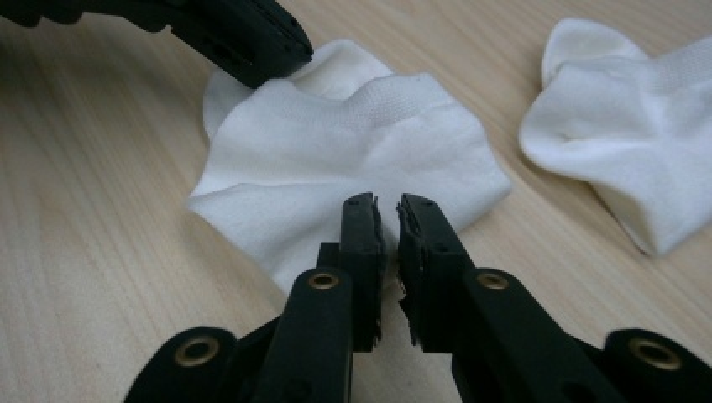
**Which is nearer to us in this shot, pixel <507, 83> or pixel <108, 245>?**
Pixel <108, 245>

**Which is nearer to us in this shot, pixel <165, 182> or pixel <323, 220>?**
Pixel <323, 220>

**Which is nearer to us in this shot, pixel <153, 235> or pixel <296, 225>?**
Pixel <296, 225>

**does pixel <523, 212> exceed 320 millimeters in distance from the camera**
No

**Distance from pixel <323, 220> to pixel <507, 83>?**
120 millimeters

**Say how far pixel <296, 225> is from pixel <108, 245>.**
64 millimeters

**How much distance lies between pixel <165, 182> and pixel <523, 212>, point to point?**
125 millimeters

